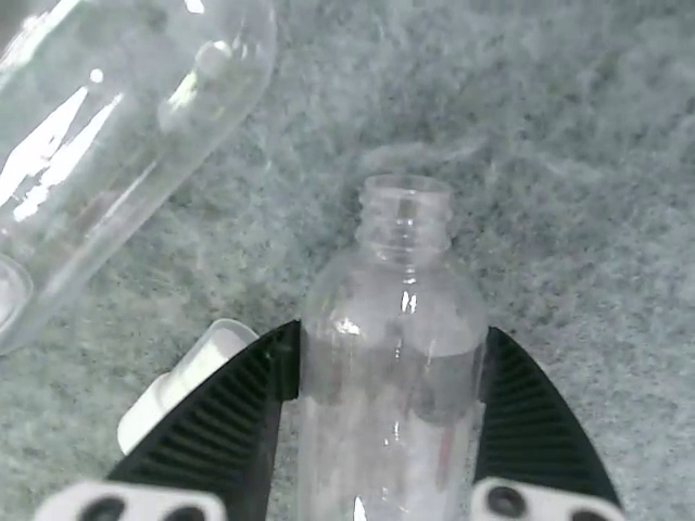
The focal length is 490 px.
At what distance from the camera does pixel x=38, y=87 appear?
4.4 inches
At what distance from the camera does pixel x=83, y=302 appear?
5.3 inches
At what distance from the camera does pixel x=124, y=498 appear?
2.9 inches
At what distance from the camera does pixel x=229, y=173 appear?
4.7 inches
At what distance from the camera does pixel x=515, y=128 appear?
4.4 inches
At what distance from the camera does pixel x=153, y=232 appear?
4.9 inches
